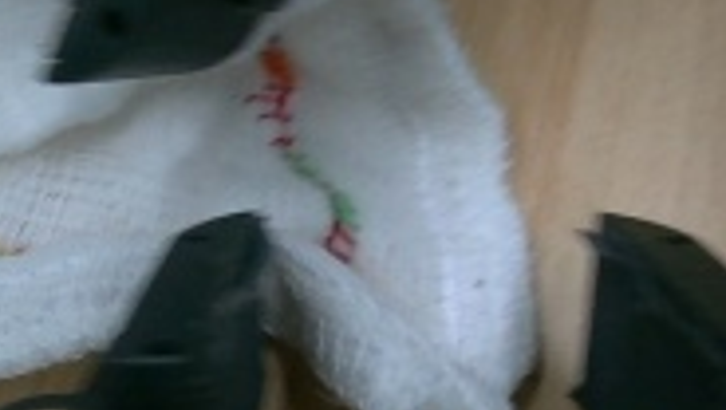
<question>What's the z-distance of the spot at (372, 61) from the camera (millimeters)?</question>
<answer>129</answer>
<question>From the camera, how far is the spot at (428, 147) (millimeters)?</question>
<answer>124</answer>
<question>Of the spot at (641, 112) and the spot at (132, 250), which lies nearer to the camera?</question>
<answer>spot at (132, 250)</answer>
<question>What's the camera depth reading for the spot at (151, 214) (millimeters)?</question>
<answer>112</answer>
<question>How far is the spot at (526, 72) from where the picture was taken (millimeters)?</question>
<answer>134</answer>
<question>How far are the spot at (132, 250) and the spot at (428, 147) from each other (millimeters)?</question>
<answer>45</answer>
